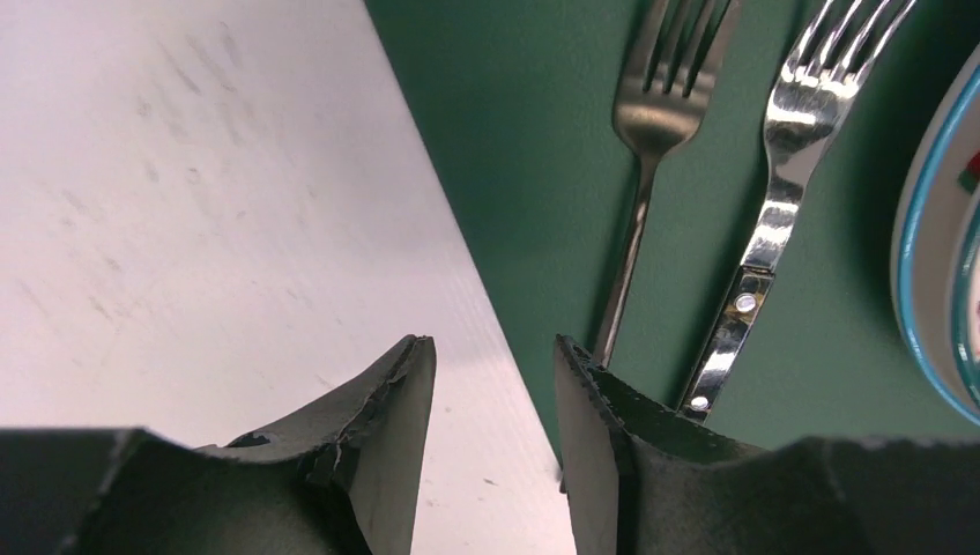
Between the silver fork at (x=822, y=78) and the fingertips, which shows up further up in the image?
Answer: the silver fork at (x=822, y=78)
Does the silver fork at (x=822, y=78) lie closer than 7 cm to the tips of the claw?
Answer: no
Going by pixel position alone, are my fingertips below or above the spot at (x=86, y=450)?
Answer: above
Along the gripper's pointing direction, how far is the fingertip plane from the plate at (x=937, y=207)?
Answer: 2.2 cm
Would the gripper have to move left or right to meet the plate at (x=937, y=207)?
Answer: right
